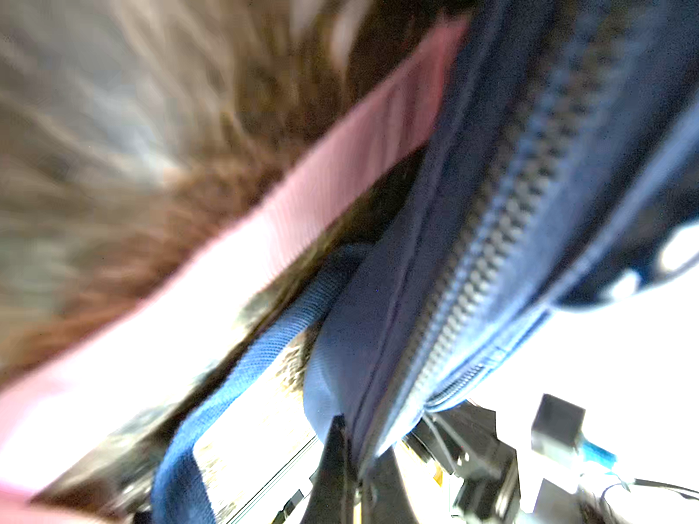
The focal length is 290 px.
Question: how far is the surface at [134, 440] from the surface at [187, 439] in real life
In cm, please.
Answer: 1.7

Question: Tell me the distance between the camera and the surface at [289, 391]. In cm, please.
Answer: 15.1

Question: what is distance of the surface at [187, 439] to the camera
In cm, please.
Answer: 9.3

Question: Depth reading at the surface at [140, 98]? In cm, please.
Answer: 3.4

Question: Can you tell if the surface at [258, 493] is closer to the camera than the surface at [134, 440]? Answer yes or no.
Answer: no

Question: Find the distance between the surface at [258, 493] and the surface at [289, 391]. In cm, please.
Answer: 25.0

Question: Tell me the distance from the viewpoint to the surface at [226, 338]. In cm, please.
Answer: 7.8

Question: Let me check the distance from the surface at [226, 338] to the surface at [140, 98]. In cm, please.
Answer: 5.7

